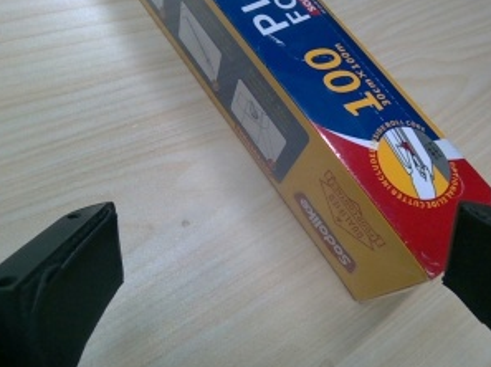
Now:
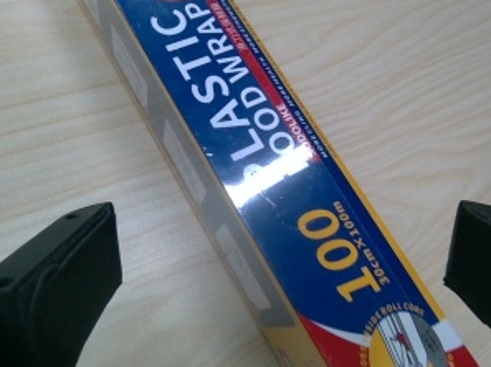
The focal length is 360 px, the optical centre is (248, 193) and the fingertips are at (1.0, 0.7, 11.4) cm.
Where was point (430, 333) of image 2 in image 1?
[432, 144]
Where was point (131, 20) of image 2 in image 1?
out of view
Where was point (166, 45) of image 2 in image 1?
out of view
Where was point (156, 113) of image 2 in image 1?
[173, 2]
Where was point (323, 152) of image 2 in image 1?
[322, 10]
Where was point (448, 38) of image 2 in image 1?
out of view
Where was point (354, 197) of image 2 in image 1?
[352, 42]
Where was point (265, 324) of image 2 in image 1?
[280, 179]
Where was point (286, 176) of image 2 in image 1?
[291, 24]
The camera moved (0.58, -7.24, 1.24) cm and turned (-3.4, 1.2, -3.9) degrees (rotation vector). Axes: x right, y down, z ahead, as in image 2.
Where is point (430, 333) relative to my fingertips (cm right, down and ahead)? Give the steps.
Same point in image 1: (432, 144)
Lens distortion: small
Without the rotation = (432, 144) rotated by (3.4, -1.2, 3.9) degrees = (428, 135)
Shift in y = 135 - 333 = -198 px
Pixels from centre = 135 - 193 = -58 px
Depth = (focal length · move down - pixels from centre · move ahead) / shift = (360 · (-7.24) - (-58) · 1.24) / (-198) = (-2606.4 - (-71.92)) / (-198) = -2534.48 / (-198) = 12.8 cm
Right of the camera = (x - centre x) · depth / focal length = (430 - 248) · 12.8 / 360 = 6.5 cm
Down from the camera = (y - centre y) · depth / focal length = (333 - 193) · 12.8 / 360 = 5.0 cm
From the fingertips = (right, down, depth) - fingertips = (6.5, 5.0, 12.8) - (1.0, 0.7, 11.4) = (5.5, 4.3, 1.4) cm
Between the fingers? no
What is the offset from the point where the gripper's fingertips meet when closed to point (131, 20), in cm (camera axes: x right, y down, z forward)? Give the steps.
Same point in image 1: out of view, so can't triangulate
Depth ≈ 14.0 cm
Right of the camera = (x - centre x) · depth / focal length = (131 - 248) · 14.0 / 360 = -4.5 cm
Down from the camera = (y - centre y) · depth / focal length = (20 - 193) · 14.0 / 360 = -6.7 cm
From the fingertips = (right, down, depth) - fingertips = (-4.5, -6.7, 14.0) - (1.0, 0.7, 11.4) = (-5.5, -7.4, 2.6) cm
Between the fingers? no
